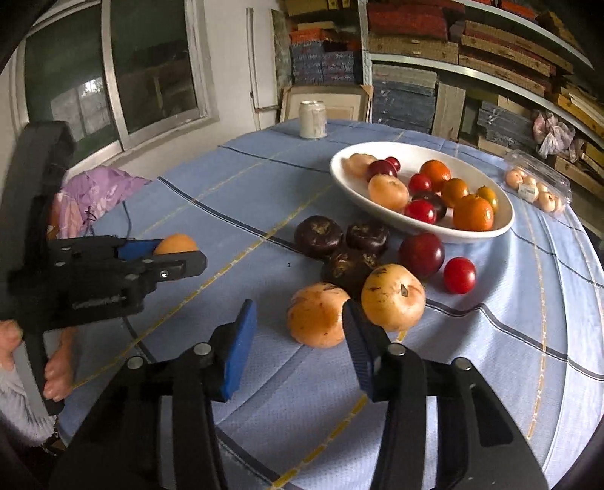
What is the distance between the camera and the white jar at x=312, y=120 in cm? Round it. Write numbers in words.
forty-seven centimetres
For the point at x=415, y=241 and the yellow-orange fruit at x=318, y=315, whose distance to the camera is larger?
the point at x=415, y=241
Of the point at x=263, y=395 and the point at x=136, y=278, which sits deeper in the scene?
the point at x=263, y=395
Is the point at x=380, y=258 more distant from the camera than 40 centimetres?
no
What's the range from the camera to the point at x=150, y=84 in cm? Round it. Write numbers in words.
eighty-nine centimetres
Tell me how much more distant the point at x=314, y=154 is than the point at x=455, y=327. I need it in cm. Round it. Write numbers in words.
twenty-eight centimetres
